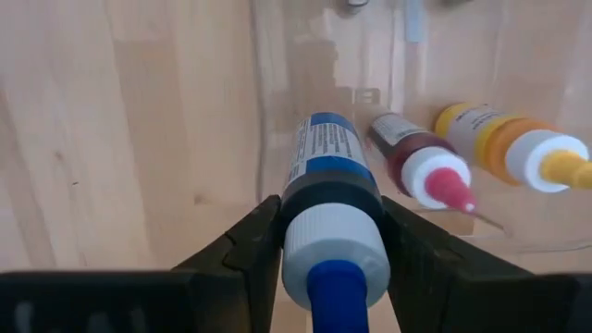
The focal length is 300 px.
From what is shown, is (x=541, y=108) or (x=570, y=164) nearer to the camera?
(x=570, y=164)

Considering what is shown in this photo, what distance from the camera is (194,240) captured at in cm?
26.9

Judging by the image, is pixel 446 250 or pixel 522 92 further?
pixel 522 92

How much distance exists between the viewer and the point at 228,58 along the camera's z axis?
0.221 m

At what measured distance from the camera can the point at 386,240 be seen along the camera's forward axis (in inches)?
3.57

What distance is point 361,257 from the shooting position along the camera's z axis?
7.2 centimetres

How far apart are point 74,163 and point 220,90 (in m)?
0.144

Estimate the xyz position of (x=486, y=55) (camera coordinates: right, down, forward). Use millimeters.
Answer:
(138, -79, 213)

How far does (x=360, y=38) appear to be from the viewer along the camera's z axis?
214 mm

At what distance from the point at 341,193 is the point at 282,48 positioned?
0.163 metres

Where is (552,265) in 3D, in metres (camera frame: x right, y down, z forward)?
(0.228, 0.088, 0.261)

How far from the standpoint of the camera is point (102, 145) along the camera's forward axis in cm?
24.6

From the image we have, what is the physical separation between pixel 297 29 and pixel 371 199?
0.548 ft

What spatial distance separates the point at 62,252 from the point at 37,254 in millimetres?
25

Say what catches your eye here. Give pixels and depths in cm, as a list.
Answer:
- small cylindrical blue food-coloring bottle (326, 176): 9.0 cm
- dark red bottle (418, 159): 14.2 cm
- yellow-orange bottle (508, 143): 14.9 cm

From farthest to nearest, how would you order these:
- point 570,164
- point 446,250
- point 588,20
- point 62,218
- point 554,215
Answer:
point 62,218, point 554,215, point 588,20, point 570,164, point 446,250

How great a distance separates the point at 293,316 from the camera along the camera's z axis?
29.1cm

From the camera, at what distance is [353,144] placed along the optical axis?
0.398ft
